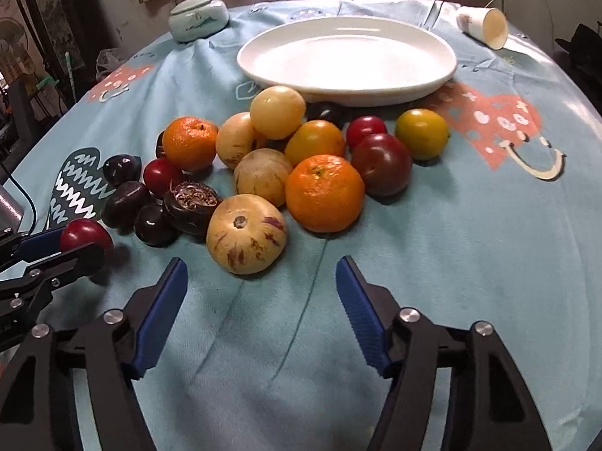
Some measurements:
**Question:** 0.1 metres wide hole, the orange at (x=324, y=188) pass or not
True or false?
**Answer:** true

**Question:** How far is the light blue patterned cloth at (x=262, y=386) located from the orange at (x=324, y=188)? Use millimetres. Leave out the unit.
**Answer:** 108

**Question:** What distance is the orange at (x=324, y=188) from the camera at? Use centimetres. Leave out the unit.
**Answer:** 14.5

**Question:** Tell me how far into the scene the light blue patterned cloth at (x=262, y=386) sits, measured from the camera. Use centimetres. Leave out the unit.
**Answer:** 11.0

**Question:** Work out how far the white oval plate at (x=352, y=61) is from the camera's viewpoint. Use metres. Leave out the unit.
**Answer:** 0.294

